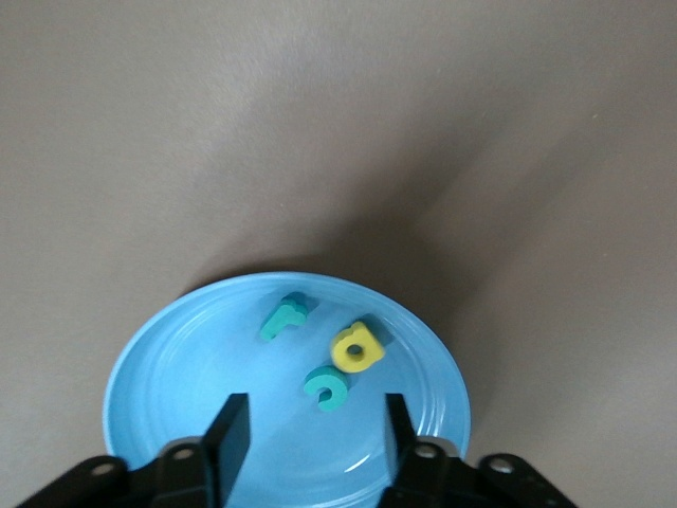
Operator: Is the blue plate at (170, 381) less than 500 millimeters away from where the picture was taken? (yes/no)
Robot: yes
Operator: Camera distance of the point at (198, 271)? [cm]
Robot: 21.7 centimeters
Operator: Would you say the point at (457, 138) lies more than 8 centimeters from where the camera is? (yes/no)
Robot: yes
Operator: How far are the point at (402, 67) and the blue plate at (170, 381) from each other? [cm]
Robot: 20.6 centimeters
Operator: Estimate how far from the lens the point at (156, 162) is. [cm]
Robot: 19.8 centimeters
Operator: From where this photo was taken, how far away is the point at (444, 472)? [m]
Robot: 0.108 meters
